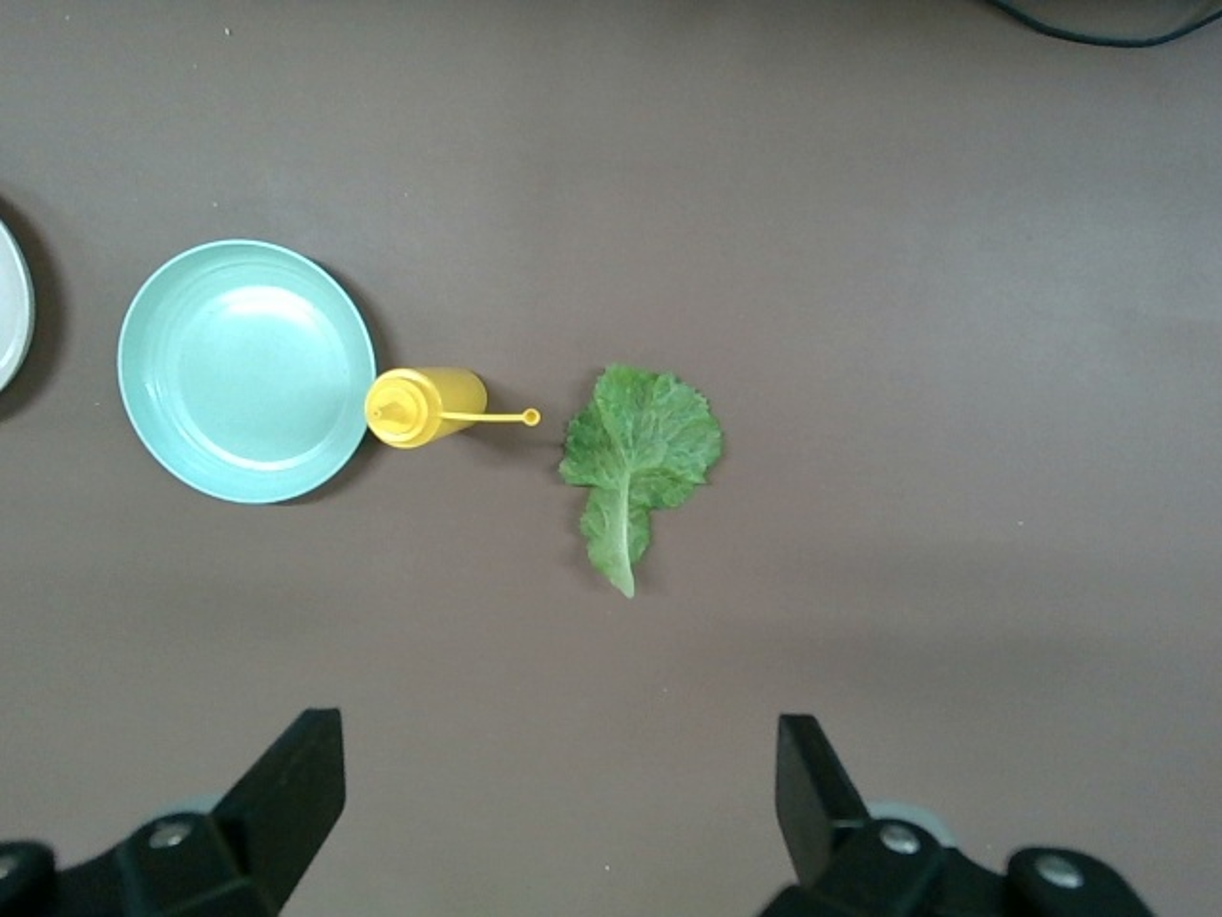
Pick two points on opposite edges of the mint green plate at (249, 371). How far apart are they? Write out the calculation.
True span ≈ 19.7 cm
Edges: (220, 496), (269, 245)
Apparent span = √((269 - 220)² + (496 - 245)²) = 256 px
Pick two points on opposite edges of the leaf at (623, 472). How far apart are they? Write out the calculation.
True span ≈ 14.1 cm
Edges: (584, 534), (682, 382)
Apparent span = √((682 - 584)² + (534 - 382)²) = 181 px
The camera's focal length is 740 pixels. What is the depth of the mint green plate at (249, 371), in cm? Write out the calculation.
Distance = focal length · true span / apparent span = 740 · 19.7 / 256 = 56.9 cm
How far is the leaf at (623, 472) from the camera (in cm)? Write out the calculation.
Distance = focal length · true span / apparent span = 740 · 14.1 / 181 = 57.6 cm
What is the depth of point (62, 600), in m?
0.614
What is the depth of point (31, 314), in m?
0.565
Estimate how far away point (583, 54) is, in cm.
54.4
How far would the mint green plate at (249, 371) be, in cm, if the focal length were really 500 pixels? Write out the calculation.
Distance = focal length · true span / apparent span = 500 · 19.7 / 256 = 38.5 cm
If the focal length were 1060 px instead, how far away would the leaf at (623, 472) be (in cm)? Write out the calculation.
Distance = focal length · true span / apparent span = 1060 · 14.1 / 181 = 82.6 cm
